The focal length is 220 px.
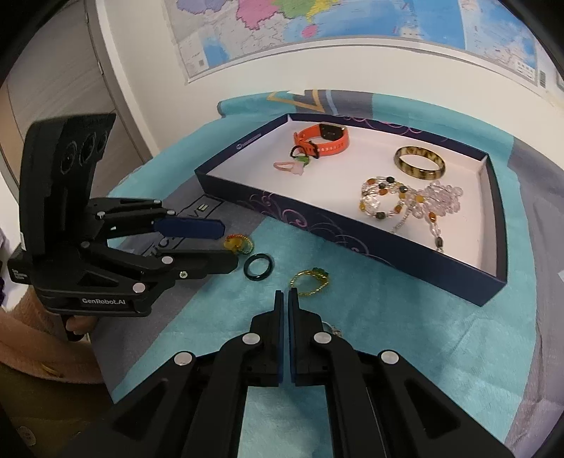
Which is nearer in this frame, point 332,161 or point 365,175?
point 365,175

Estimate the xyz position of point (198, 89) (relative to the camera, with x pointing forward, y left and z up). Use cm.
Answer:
(55.3, 29.0, 52.0)

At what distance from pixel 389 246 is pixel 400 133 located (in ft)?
0.62

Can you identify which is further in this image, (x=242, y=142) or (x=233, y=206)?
(x=242, y=142)

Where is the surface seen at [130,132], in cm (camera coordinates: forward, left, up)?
(97.6, 96.8, 69.7)

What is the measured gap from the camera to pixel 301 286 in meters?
0.14

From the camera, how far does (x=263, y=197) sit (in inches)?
6.80

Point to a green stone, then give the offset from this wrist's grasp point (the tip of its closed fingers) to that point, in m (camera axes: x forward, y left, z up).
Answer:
[312,278], offset (0.014, -0.018, 0.013)

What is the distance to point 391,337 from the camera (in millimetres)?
105

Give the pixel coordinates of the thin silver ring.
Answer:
(329, 327)

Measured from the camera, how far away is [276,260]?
0.527 ft

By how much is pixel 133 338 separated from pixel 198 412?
14.3 centimetres

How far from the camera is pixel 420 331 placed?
102 millimetres

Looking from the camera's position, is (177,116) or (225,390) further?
(177,116)

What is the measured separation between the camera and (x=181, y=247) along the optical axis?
193mm

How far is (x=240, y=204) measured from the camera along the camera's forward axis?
0.21 m

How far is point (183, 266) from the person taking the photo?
0.12 m

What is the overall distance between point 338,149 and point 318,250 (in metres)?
0.14

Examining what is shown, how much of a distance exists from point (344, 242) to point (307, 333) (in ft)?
0.27
